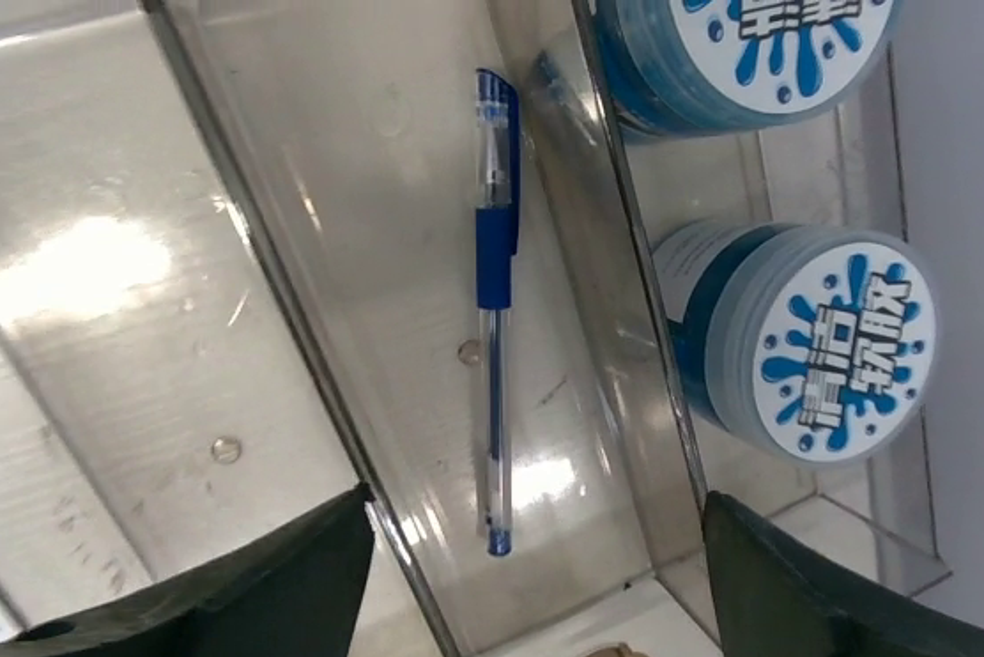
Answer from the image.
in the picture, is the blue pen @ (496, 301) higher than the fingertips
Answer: Yes.
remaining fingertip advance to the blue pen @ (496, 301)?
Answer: The blue pen @ (496, 301) is 0.084 m ahead.
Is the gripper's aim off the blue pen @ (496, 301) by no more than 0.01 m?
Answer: no
